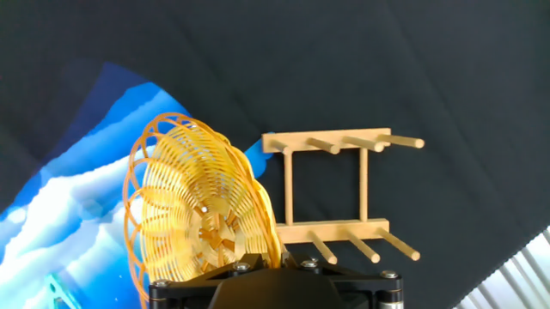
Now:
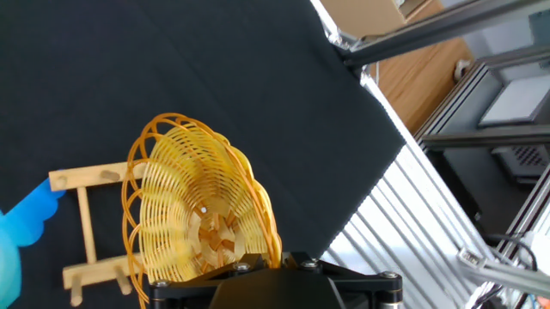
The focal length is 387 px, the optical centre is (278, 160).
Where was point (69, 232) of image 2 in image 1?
[273, 192]
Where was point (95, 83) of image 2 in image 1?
[310, 49]
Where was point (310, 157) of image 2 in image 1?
[523, 143]
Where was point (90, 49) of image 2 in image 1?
[309, 13]
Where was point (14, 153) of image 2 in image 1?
[235, 113]
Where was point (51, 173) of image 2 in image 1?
[263, 135]
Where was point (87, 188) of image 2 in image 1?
[293, 153]
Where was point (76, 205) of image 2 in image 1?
[281, 168]
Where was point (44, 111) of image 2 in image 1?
[263, 75]
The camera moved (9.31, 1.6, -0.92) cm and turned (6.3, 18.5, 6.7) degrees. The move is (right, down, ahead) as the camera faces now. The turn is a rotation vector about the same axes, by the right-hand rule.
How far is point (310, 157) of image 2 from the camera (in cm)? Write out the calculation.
Same point in image 1: (523, 143)
Lens distortion: small
Corrected for the turn = (523, 143) rotated by (-6.3, -18.5, -6.7) degrees = (372, 167)
Disparity in x = 372 - 310 = 62 px
Pixels from centre = 372 - 278 = 94 px
Depth = (focal length * move right - pixels from centre * move ahead) / disparity = (387 * 9.31 - 94 * (-0.92)) / 62 = (3602.97 - (-86.48)) / 62 = 3689.45 / 62 = 59.5 cm
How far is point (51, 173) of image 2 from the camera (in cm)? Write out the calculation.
Same point in image 1: (263, 135)
Lens distortion: small
Corrected for the turn = (263, 135) rotated by (-6.3, -18.5, -6.7) degrees = (131, 187)
Disparity in x = 131 - 51 = 80 px
Pixels from centre = 131 - 278 = -147 px
Depth = (focal length * move right - pixels from centre * move ahead) / disparity = (387 * 9.31 - (-147) * (-0.92)) / 80 = (3602.97 - 135.24) / 80 = 3467.73 / 80 = 43.3 cm
